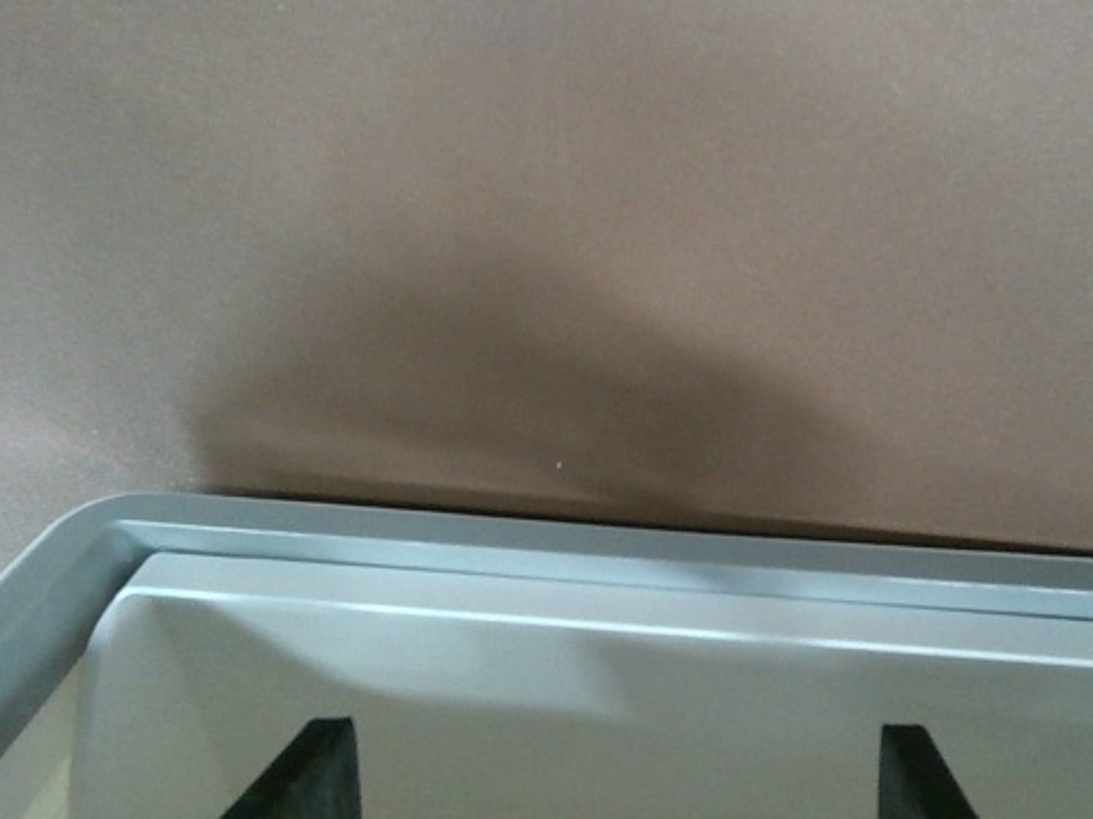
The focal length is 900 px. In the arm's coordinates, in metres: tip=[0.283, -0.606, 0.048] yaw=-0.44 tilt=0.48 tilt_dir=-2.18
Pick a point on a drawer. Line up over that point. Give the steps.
Drawer: pixel (691, 659)
Going straight down, the gripper lands at: (636, 662)
Error right in the picture ≈ 0.011 m
Error up in the picture ≈ 0.002 m
Picture right, in the arm's axes = (cos(yaw), sin(yaw)) = (cos(-0.44), sin(-0.44)) = (0.905, -0.426)
Picture up, in the arm's axes = (-sin(yaw), cos(yaw)) = (0.426, 0.905)
Move = error right × picture right + error up × picture up = 0.011 × (0.905, -0.426) + 0.002 × (0.426, 0.905) = (0.011, -0.003) m
Target = tip + move = (0.283, -0.606) + (0.011, -0.003) = (0.294, -0.609) m
Length of the move = √(0.011² + (-0.003)²) = 0.011 m
Lined up already (within 0.02 m)? 0.011 < 0.02, so yes
